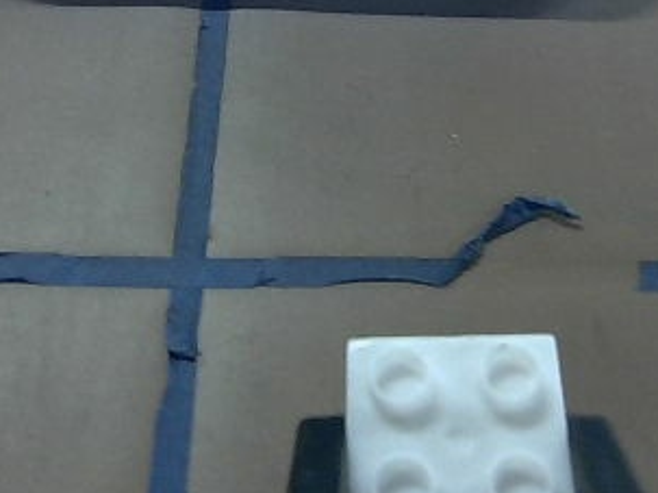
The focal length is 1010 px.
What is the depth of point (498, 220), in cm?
31.1
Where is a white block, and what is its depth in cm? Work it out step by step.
Pixel: (459, 474)
Opposite edges: (348, 465), (569, 460)
Apparent span = √((569 − 348)² + (465 − 460)²) = 221 px
True span ≈ 3.1 cm
Depth = focal length × true span ÷ apparent span = 1010 × 3.1 ÷ 221 = 14.2 cm
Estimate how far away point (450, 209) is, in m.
0.32
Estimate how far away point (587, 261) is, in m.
0.31
